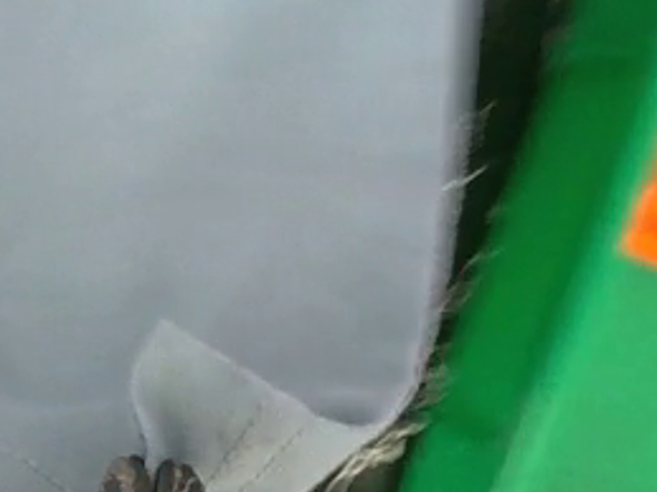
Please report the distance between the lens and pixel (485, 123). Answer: 340 millimetres
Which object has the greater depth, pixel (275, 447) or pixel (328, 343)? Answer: pixel (328, 343)
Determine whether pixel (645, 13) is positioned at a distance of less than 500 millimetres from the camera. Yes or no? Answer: yes
